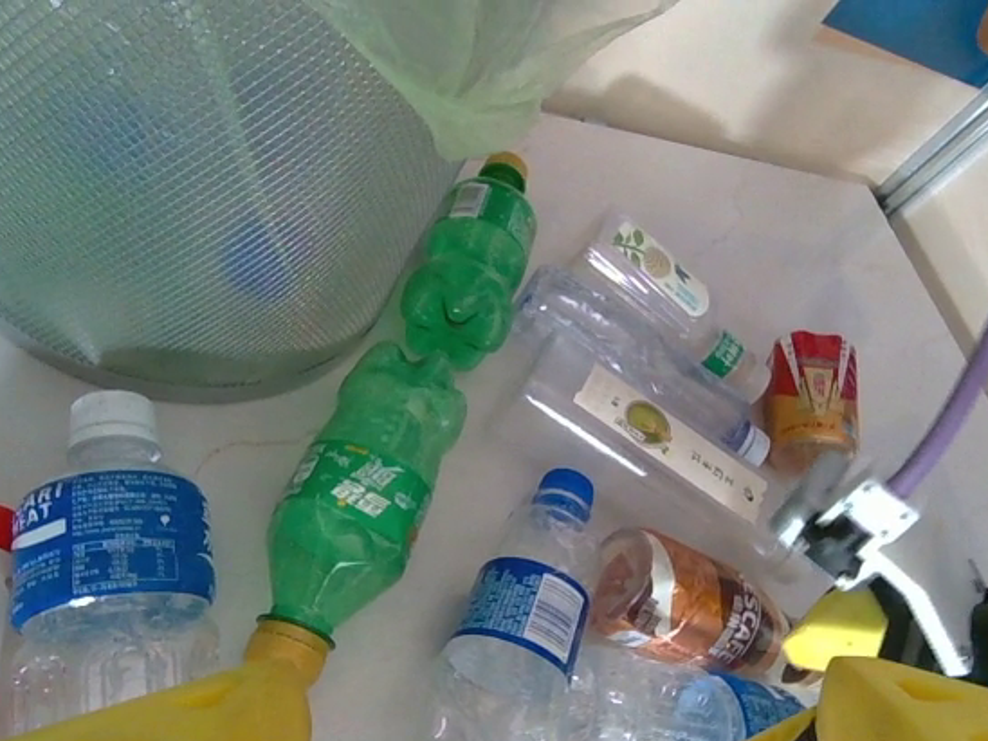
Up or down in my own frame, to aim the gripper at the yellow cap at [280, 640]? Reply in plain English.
In the end effector's frame, the vertical direction toward the yellow cap at [280, 640] is down.

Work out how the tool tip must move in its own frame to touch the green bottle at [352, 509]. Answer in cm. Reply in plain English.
Using the gripper's own axes, the move from the fingertips to the green bottle at [352, 509] is 8 cm left, 8 cm down and 18 cm forward.

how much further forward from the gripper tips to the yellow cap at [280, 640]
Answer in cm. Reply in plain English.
The yellow cap at [280, 640] is 14 cm ahead.

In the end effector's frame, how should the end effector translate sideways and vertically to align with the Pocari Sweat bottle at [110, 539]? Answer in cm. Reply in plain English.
It's 15 cm left and 6 cm down in the gripper's frame.

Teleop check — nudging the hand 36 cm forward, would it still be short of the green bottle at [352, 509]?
no

